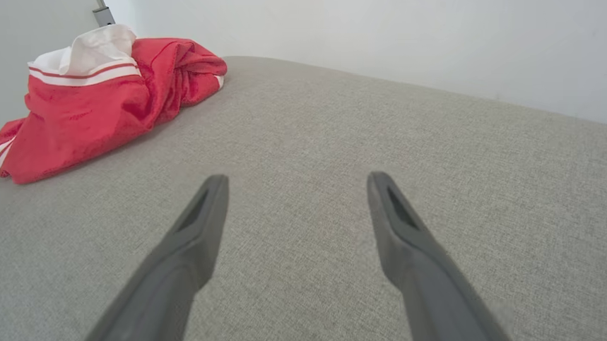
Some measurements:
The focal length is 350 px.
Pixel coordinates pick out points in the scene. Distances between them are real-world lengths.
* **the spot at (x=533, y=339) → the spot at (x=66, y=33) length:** 122.0cm
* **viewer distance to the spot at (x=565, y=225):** 22.0cm
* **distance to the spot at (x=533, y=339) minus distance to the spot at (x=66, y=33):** -80.1cm
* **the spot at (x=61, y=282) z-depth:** 26.4cm
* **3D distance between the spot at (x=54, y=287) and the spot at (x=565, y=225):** 37.3cm
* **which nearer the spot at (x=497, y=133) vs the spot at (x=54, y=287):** the spot at (x=54, y=287)
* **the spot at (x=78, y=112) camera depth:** 37.8cm
